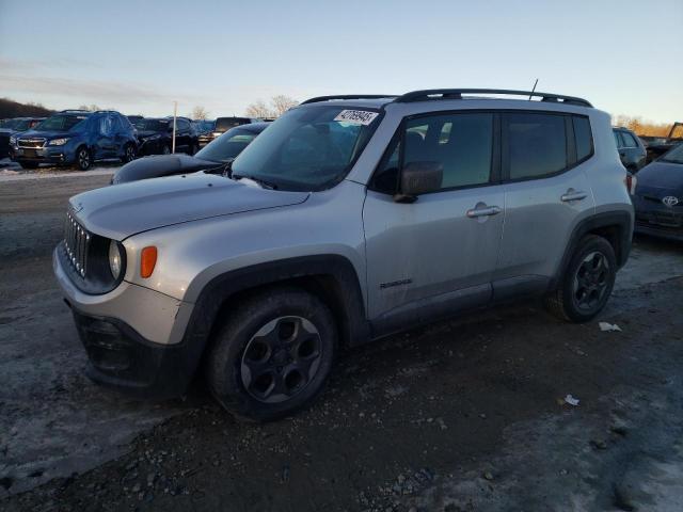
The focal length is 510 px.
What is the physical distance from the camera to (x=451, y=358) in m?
3.84

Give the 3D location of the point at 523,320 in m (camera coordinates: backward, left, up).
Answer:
(-4.67, -1.66, -0.59)

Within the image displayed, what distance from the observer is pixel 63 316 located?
14.0 feet

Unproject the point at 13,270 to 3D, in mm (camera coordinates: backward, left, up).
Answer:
(-5520, 3534, -155)

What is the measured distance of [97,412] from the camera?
2979mm

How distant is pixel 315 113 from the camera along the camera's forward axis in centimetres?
383

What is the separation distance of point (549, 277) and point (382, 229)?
182cm

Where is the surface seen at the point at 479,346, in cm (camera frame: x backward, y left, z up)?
(-408, -110, -72)

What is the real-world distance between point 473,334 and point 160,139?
18299mm

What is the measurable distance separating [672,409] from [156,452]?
3.15 meters

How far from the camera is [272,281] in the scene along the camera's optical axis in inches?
107

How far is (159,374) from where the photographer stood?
2.57 metres

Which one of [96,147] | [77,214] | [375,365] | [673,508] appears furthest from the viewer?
[96,147]

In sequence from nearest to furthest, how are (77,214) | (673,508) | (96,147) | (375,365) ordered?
1. (673,508)
2. (77,214)
3. (375,365)
4. (96,147)

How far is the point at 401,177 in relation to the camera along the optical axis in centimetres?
310

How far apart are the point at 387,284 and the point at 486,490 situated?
4.08 ft

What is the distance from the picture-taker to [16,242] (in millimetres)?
6676

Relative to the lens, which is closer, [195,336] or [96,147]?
[195,336]

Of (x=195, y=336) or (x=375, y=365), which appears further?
(x=375, y=365)

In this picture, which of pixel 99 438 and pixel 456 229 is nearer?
pixel 99 438

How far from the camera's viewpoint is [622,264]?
4.75 meters

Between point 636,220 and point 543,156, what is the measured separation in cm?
482

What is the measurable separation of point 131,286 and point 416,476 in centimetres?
170
